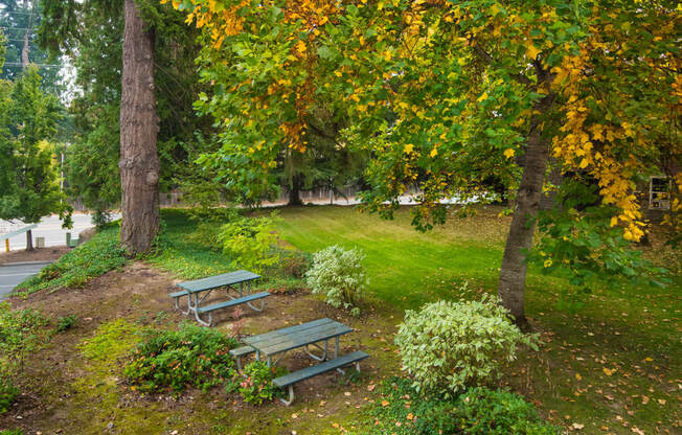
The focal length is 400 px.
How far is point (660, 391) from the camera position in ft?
15.9

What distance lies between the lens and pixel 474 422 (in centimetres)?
363

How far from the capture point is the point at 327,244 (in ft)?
49.7

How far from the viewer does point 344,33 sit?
13.2ft

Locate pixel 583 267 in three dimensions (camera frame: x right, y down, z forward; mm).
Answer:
(2344, 481, 3898)

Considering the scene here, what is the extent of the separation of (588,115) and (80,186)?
19.0m

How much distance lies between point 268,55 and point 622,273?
12.5 feet

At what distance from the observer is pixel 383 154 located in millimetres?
7598

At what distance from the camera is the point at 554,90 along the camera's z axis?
4.64 metres

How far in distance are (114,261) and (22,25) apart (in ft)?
166

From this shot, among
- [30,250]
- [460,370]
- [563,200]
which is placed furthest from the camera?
[30,250]

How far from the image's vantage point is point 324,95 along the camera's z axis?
204 inches

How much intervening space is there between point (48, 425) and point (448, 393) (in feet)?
13.4

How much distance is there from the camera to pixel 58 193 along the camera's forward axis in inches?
763

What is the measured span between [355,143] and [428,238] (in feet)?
29.0

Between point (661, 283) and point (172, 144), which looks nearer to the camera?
point (661, 283)

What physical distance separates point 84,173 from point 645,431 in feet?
63.3

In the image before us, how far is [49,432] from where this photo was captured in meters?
3.96

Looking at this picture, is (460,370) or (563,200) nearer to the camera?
(460,370)

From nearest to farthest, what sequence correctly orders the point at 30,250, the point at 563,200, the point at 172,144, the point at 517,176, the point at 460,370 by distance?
1. the point at 460,370
2. the point at 563,200
3. the point at 517,176
4. the point at 172,144
5. the point at 30,250

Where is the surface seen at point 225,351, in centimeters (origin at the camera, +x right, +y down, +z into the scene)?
(-155, 180, 540)

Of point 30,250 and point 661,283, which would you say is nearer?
point 661,283

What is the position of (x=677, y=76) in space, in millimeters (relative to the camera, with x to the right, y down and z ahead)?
(3641, -1523, 4359)
